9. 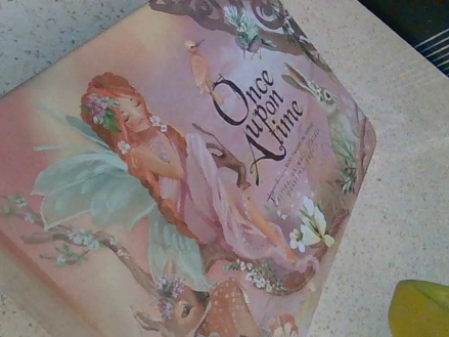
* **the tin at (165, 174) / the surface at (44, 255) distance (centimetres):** 6.3
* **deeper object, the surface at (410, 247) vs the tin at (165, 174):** surface at (410, 247)
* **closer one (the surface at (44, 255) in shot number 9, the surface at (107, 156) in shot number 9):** surface at (44, 255) in shot number 9
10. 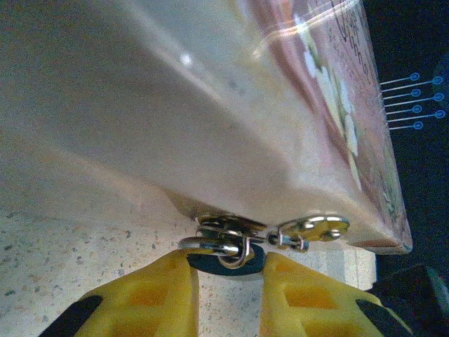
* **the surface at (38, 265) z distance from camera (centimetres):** 10.4
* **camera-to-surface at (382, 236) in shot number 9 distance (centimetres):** 44.8
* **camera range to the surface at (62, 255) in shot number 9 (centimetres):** 14.0
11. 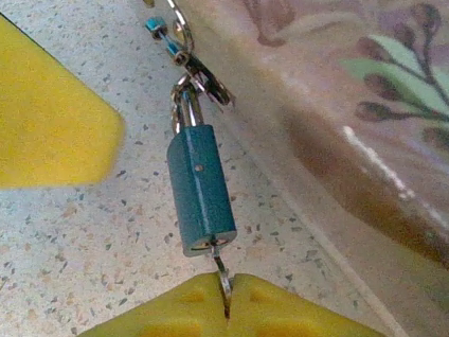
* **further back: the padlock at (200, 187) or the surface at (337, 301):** surface at (337, 301)
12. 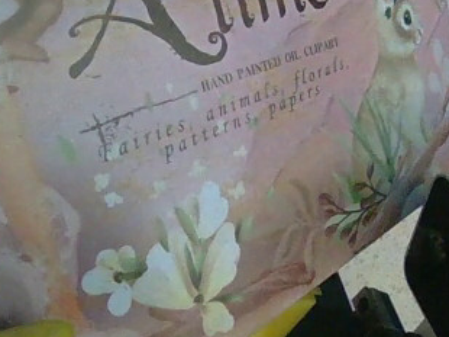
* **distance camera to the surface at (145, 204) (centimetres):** 11.2
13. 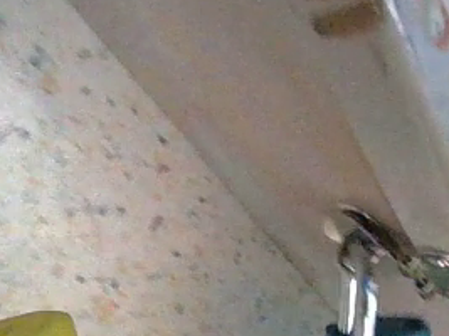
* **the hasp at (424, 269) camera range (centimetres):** 12.9
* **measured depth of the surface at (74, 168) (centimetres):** 15.5
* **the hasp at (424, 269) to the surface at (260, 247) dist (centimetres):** 8.3
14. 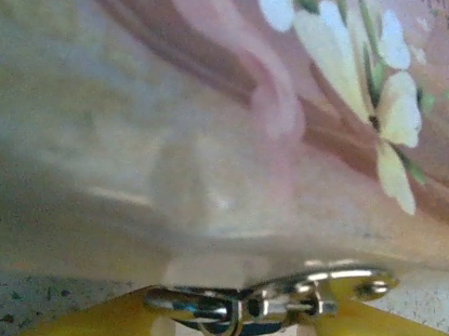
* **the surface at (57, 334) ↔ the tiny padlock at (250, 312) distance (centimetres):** 3.2
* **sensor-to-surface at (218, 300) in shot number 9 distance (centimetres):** 18.0
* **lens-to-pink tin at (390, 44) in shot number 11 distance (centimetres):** 5.2
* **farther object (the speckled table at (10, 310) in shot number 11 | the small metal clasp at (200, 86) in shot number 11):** speckled table
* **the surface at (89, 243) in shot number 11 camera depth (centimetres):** 15.2
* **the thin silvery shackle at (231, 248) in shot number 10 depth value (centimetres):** 8.1
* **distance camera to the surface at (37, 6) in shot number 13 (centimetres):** 13.9
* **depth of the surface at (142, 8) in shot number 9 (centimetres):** 20.1
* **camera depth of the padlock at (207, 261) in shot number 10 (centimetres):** 8.6
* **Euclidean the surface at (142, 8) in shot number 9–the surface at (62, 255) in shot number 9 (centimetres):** 13.1
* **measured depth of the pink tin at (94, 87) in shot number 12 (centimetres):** 10.5
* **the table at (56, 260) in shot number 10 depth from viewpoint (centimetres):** 10.9
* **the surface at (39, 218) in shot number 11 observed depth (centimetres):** 16.3
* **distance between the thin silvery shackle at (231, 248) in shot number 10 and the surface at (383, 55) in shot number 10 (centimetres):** 74.5
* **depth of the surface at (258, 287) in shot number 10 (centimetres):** 22.2
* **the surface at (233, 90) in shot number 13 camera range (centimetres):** 12.4
